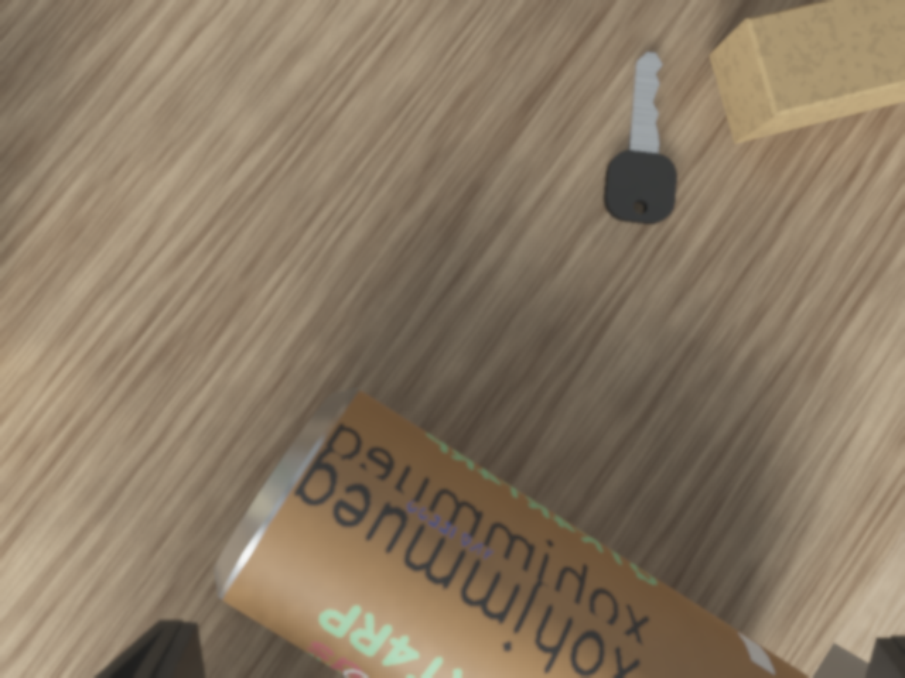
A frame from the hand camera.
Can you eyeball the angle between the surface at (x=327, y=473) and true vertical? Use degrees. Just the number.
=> 67
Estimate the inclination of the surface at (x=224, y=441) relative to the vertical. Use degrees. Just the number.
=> 90
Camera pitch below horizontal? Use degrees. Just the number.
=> 84
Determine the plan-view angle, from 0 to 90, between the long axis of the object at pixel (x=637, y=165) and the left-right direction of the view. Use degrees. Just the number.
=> 85
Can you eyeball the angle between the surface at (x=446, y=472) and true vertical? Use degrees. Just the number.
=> 32
